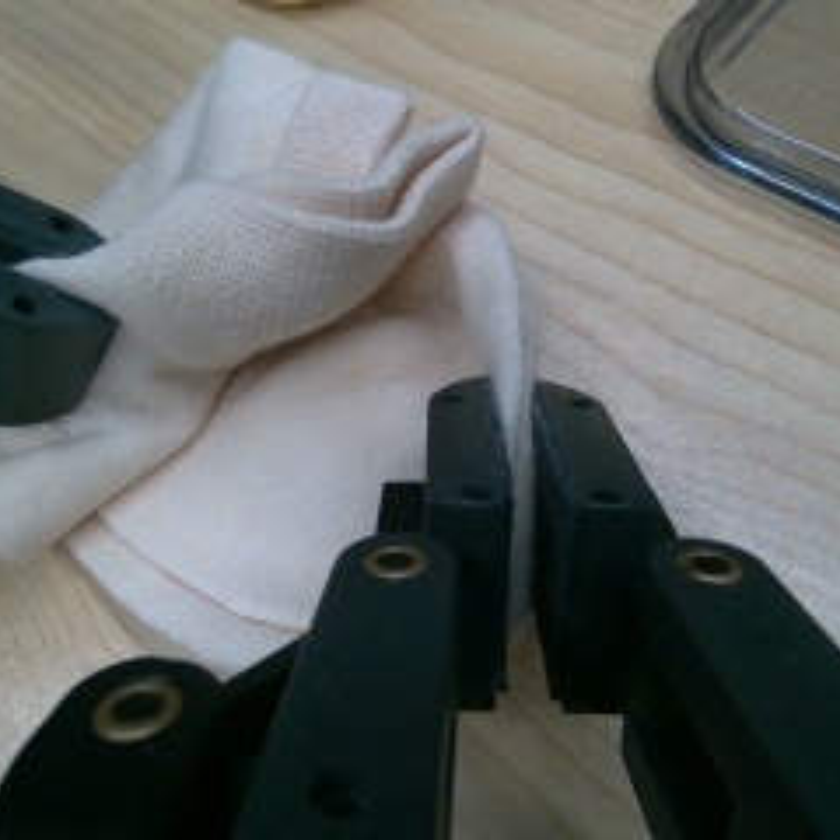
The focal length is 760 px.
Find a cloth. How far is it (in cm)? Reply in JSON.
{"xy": [302, 271], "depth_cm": 8.8}
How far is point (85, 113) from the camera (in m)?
0.169
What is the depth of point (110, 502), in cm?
10.5
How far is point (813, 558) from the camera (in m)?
0.106
